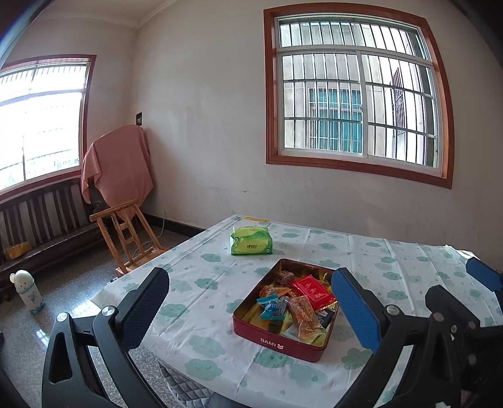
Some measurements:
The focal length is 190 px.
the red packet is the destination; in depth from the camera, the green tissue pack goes closer
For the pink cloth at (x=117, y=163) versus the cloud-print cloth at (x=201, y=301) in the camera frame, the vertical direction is up.
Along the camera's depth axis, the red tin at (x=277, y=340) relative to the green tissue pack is closer.
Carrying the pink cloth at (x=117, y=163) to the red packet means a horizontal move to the right in the frame.
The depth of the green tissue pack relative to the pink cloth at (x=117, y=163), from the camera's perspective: closer.
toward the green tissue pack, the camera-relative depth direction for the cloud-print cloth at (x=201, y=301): farther
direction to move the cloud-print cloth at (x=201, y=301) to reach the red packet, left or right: right
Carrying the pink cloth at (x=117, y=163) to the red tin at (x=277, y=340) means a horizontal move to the right in the frame.
